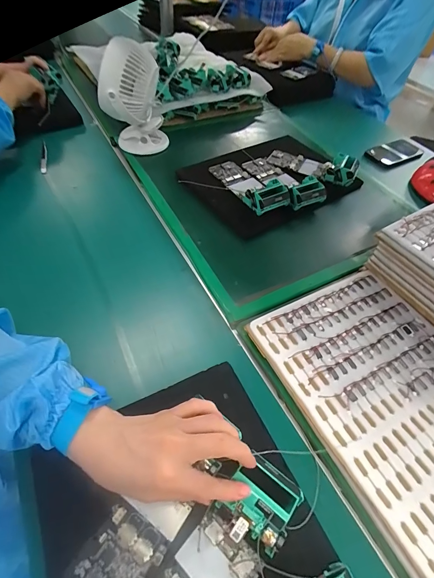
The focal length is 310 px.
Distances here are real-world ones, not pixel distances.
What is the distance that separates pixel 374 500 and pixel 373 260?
333 millimetres

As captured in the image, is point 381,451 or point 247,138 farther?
point 247,138

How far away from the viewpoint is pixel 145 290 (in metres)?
0.808

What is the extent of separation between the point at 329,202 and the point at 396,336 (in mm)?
334

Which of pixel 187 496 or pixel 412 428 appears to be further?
pixel 412 428

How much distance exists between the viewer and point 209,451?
0.281m

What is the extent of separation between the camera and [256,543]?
0.302m

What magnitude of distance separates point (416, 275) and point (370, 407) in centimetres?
20.5

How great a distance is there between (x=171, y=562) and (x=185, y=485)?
3.38 inches

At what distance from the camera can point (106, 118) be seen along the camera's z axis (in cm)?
70.0

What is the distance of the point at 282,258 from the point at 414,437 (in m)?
0.357

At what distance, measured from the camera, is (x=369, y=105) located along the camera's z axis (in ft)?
3.305

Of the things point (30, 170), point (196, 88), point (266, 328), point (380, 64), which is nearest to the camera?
point (266, 328)

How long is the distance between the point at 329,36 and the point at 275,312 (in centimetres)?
93.7

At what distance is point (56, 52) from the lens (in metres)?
0.969

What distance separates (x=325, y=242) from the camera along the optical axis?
0.643m

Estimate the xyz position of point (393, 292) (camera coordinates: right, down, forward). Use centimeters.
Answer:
(27.3, 0.6, 48.6)

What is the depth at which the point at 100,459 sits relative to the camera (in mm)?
283

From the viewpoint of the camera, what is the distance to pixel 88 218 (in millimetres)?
718

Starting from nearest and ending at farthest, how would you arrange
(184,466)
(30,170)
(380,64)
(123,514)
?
(184,466)
(123,514)
(30,170)
(380,64)

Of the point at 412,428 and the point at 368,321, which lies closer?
the point at 412,428

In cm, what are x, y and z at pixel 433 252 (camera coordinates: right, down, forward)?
(28.9, -4.8, 41.9)

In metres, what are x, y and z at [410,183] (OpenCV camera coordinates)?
(0.452, -0.247, 0.732)
